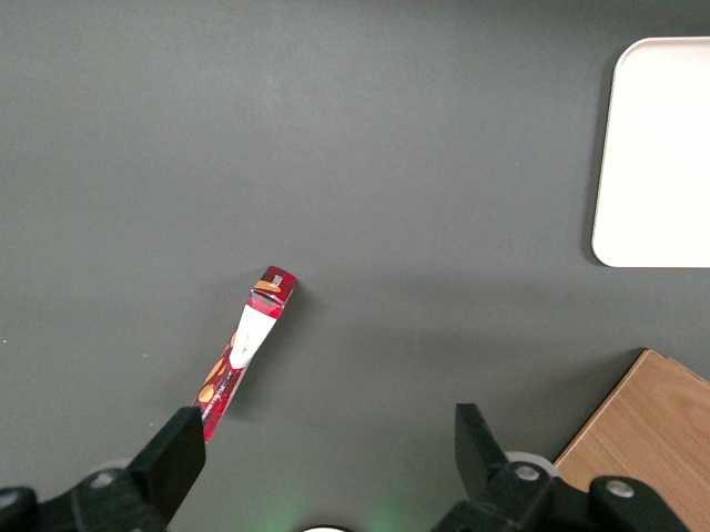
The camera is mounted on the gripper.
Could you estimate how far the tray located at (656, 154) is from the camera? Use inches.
Its depth is about 20.5 inches.
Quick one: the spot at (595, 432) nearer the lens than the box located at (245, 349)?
No
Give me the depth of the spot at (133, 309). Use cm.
I'd say 59.9 centimeters.
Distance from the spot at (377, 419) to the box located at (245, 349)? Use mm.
Close to 245 millimeters.
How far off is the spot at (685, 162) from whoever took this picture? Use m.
Close to 0.522 meters.
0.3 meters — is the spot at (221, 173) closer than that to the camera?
No
